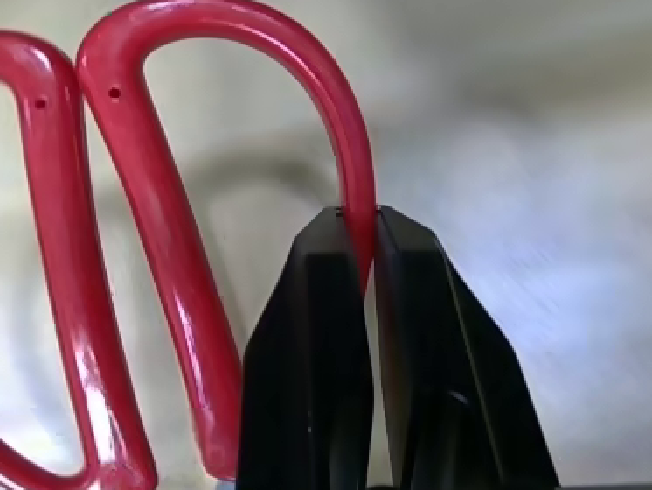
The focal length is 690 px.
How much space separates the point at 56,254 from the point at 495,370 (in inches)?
2.89

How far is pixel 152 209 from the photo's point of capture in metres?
0.119

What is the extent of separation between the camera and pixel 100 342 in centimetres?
11.9

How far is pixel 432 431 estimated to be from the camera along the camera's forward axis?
0.088m

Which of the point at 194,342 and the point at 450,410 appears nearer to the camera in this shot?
the point at 450,410

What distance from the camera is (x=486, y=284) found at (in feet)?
0.479

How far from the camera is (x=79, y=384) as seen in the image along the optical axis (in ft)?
0.392

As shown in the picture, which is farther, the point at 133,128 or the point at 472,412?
the point at 133,128

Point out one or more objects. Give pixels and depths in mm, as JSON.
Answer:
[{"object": "red-handled scissors", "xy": [83, 247], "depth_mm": 117}]

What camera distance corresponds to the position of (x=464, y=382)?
3.43 inches

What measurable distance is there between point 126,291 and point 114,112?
0.063 meters

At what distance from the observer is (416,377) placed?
0.088 meters

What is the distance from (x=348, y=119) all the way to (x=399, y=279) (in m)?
0.033

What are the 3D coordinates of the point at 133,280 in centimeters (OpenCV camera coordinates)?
(-4.6, 0.8, 16.6)

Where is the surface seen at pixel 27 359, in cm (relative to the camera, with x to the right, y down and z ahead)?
(-7.1, 2.7, 16.5)

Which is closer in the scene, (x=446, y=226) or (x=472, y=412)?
(x=472, y=412)

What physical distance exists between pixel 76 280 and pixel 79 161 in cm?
2.0

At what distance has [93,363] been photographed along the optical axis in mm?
119
